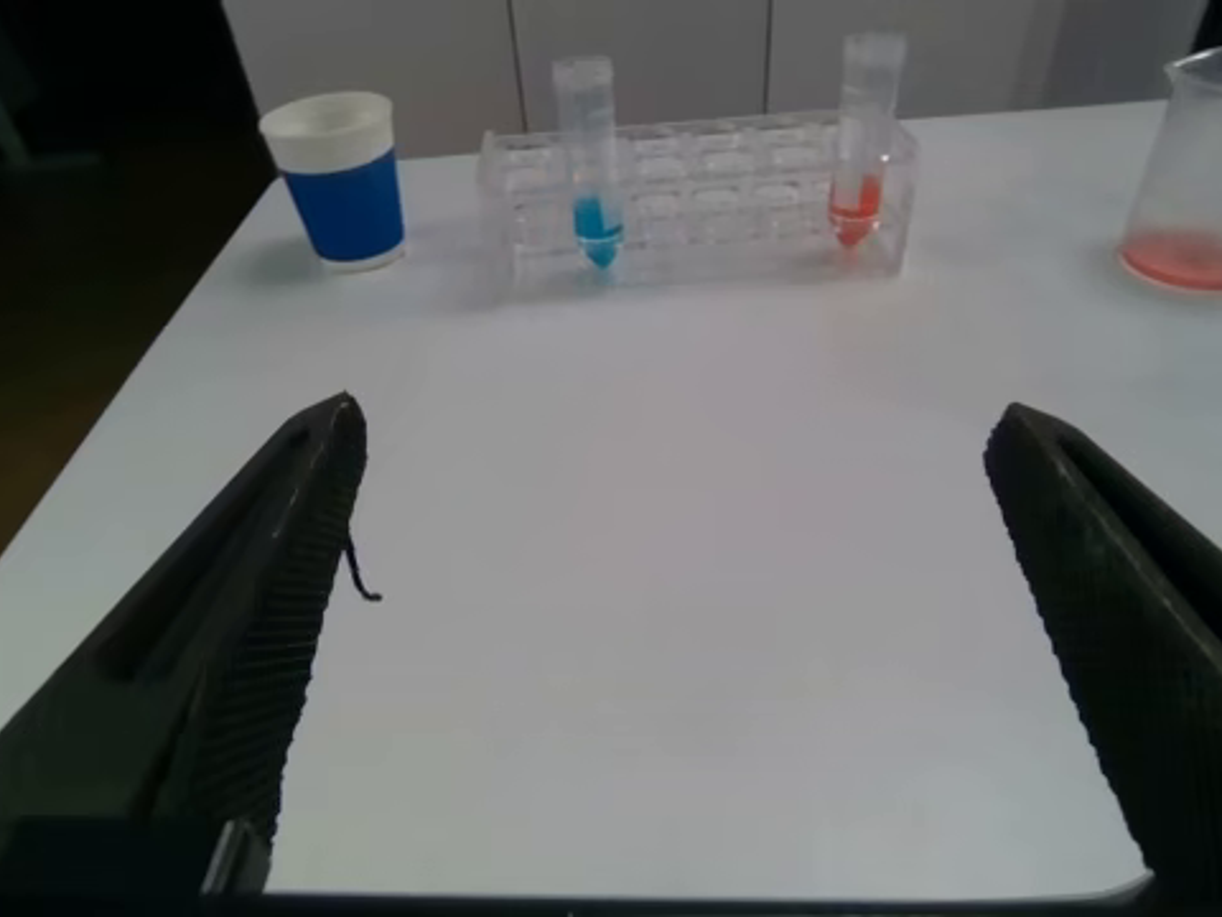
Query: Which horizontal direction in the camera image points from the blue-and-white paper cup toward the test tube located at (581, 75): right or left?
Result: Right.
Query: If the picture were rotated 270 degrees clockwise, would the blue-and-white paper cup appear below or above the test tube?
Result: Below.
